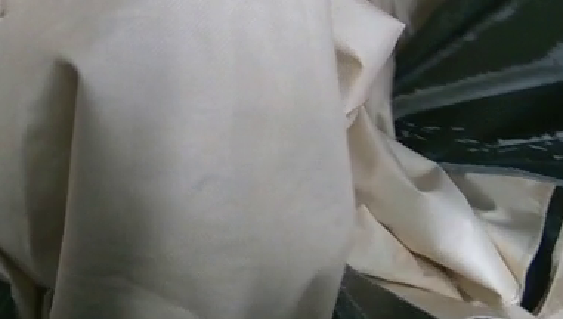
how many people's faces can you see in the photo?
none
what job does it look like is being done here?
it looks like some cloth is being handled, though exactly what's being done with it isn't clear.
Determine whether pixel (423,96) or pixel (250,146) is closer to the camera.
The nearer one is pixel (250,146).
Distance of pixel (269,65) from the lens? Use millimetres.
Roughly 93 millimetres.
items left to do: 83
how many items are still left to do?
83 items
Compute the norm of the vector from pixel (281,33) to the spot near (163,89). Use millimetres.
Around 19 millimetres.
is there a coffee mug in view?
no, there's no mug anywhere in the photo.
